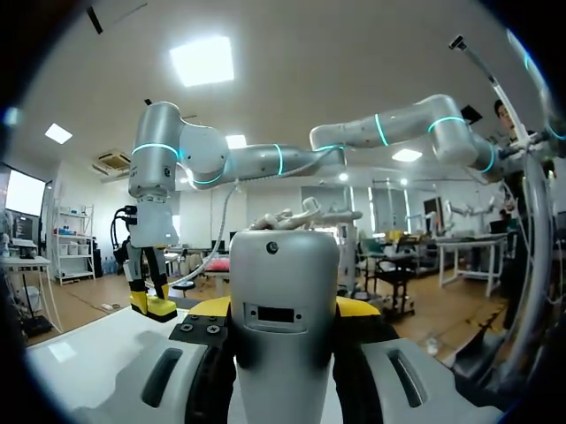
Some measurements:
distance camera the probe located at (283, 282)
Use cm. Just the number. 7.5
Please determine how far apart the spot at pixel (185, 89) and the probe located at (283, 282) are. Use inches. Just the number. 95.6
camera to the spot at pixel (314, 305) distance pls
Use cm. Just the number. 7.5
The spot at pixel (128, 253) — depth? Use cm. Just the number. 23.2
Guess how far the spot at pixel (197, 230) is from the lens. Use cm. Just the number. 449.5
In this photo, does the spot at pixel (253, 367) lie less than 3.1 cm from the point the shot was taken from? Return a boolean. false
